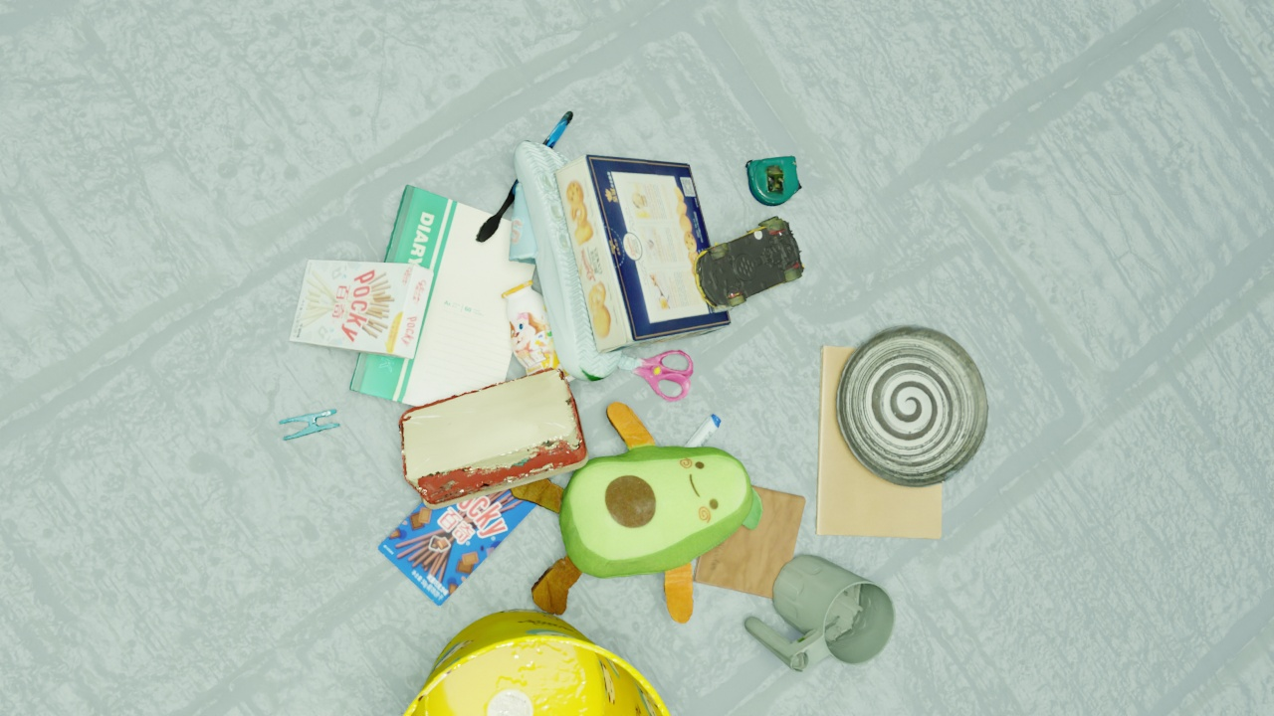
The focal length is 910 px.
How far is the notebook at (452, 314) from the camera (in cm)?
91.3
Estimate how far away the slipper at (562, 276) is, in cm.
89.6
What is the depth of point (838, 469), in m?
1.007
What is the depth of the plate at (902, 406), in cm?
100.4
